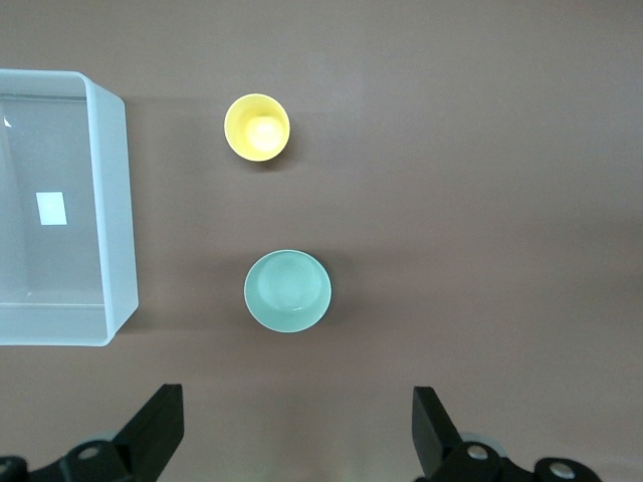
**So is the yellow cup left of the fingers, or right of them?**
left

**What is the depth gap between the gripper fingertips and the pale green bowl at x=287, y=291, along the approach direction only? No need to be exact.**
41 cm

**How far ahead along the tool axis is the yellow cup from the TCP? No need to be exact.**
38 cm

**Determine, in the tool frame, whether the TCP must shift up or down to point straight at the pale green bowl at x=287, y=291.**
down

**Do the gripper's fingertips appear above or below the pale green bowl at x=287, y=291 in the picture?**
below

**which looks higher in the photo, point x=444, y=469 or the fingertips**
the fingertips

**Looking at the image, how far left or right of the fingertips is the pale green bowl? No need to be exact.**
left 4 cm

